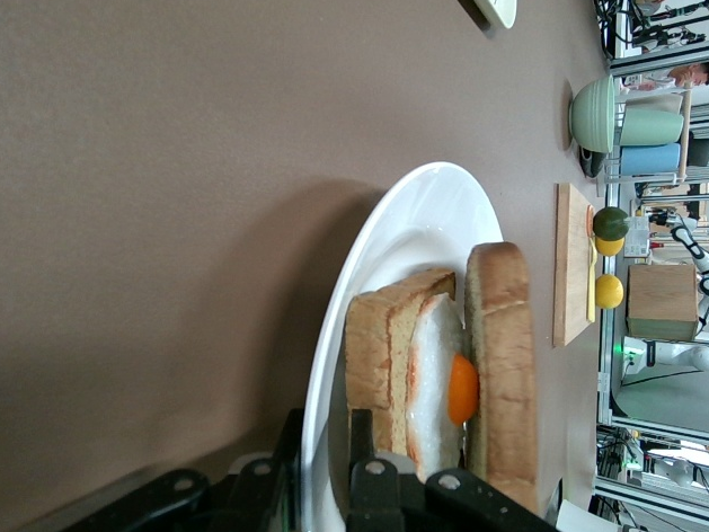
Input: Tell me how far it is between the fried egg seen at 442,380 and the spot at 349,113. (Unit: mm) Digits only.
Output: 125
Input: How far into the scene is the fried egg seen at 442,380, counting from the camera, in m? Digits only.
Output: 0.189
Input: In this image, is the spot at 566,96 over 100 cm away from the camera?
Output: Nope
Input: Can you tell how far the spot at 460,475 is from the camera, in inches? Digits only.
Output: 4.3
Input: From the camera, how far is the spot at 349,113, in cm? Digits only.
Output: 19.6
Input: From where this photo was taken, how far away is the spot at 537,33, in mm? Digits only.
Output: 499
